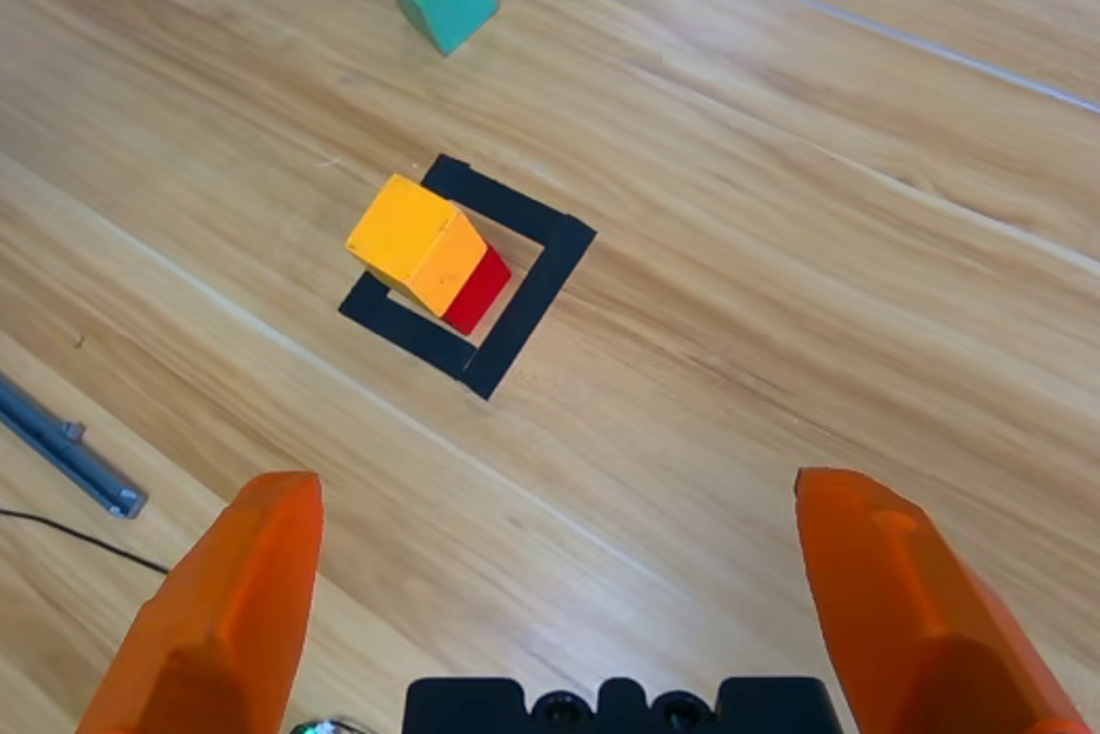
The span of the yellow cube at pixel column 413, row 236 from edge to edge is 5.2 cm.
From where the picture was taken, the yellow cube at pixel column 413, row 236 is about 35.1 cm away.
